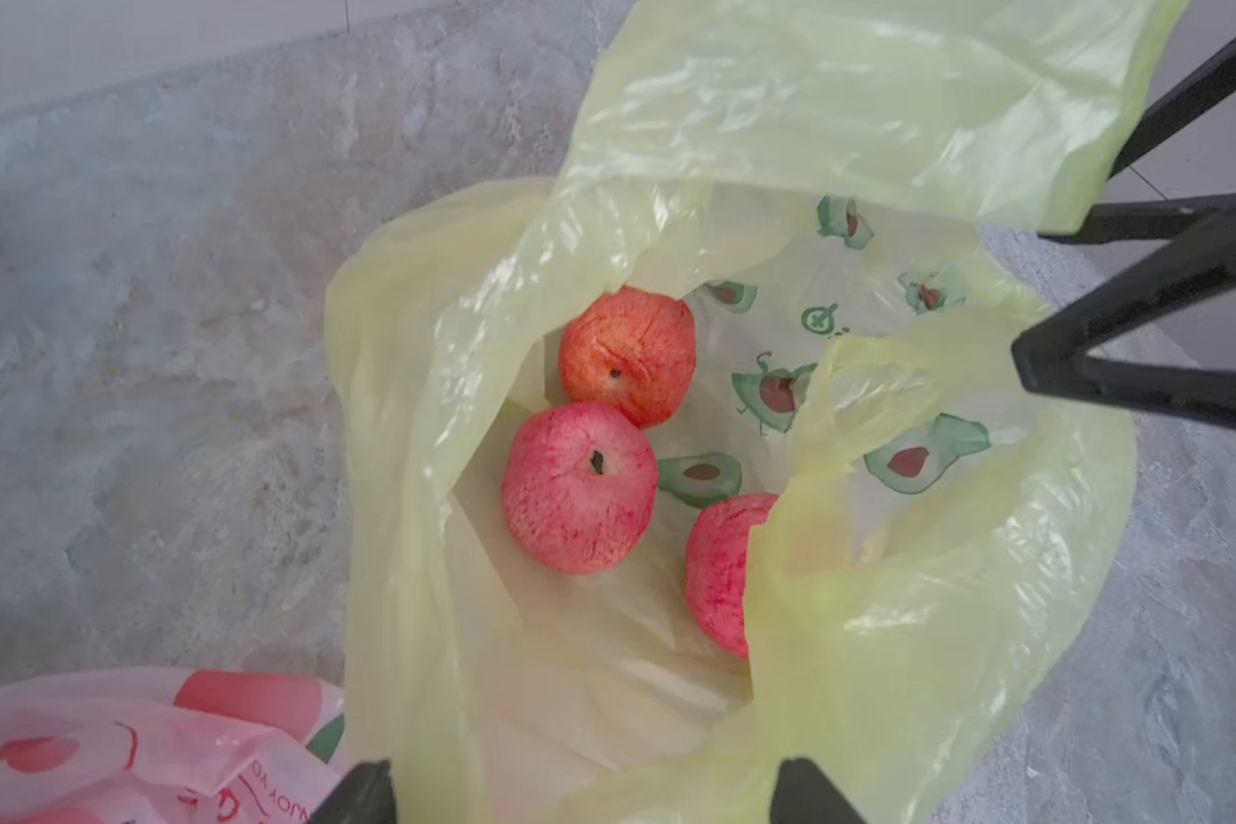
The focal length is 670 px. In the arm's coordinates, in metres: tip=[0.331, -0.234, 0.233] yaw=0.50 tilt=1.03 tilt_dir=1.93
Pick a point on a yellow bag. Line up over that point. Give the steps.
Yellow bag: pixel (856, 81)
Where the gripper would land: (464, 815)
Error right in the picture ≈ 0.040 m
Error up in the picture ≈ 0.104 m
Picture right, in the arm's axes = (cos(yaw), sin(yaw)) = (cos(0.50), sin(0.50)) = (0.878, 0.479)
Picture up, in the arm's axes = (-sin(yaw), cos(yaw)) = (-0.479, 0.878)
Move = error right × picture right + error up × picture up = 0.040 × (0.878, 0.479) + 0.104 × (-0.479, 0.878) = (-0.015, 0.110) m
New position = tip + move = (0.331, -0.234) + (-0.015, 0.110) = (0.316, -0.124) m
Length of the move = √((-0.015)² + 0.110²) = 0.111 m
Lined up already (within 0.02 m)? 0.111 ≥ 0.02, so no
